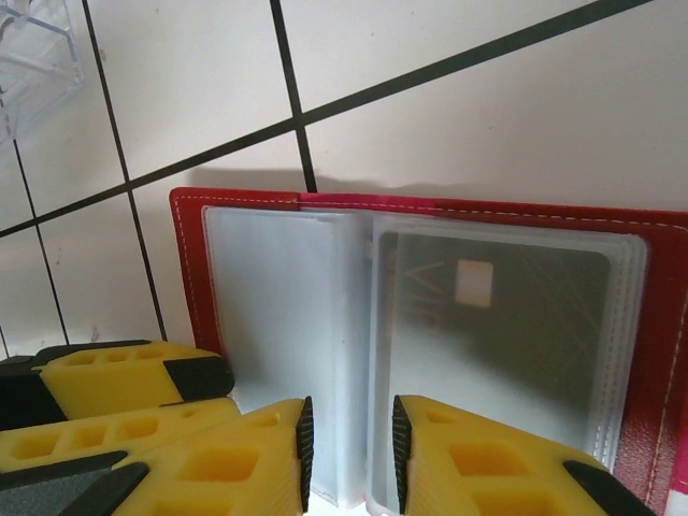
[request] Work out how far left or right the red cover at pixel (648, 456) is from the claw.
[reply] 6.5 centimeters to the right
